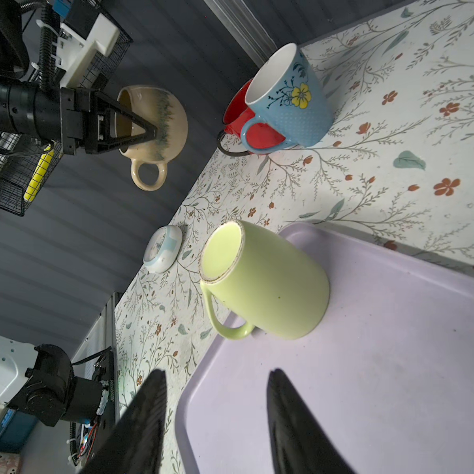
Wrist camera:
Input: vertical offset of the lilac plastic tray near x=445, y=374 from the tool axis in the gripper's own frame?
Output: It's 59 millimetres down in the gripper's frame.
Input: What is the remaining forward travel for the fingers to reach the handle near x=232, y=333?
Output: I'd say 146 millimetres.
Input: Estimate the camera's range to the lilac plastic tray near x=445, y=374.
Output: Approximately 162 millimetres.
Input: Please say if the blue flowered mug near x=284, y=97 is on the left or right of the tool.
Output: Right, as far as I can tell.
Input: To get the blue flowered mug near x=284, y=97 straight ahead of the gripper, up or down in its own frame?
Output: It's up.
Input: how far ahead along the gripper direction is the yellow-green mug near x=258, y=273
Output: Around 109 millimetres to go.
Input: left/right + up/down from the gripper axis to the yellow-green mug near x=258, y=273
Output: Go 34 millimetres right and 34 millimetres down.
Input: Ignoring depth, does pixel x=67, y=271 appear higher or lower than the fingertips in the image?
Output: In the image, pixel x=67, y=271 appears higher than the fingertips.
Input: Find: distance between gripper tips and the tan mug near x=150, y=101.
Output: 342 millimetres from the fingertips.
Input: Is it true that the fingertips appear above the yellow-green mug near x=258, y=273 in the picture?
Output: No.
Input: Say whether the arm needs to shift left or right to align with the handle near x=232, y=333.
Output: Right, that's it.
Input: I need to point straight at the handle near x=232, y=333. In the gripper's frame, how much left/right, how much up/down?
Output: Shift 18 millimetres right and 131 millimetres down.
